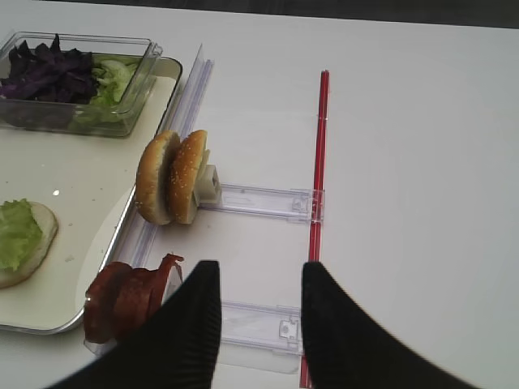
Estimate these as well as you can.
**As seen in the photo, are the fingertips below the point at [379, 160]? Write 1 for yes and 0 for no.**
1.

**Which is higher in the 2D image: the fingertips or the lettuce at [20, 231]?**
In the 2D image, the lettuce at [20, 231] appears higher than the fingertips.

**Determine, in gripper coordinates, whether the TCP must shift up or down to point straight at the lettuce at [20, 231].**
For pointing at the lettuce at [20, 231], the required vertical shift in gripper coordinates is down.

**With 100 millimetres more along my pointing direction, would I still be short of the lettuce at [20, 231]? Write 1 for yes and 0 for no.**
1

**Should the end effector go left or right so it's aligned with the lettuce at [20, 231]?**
Relative to my fingers, the lettuce at [20, 231] is on my left.

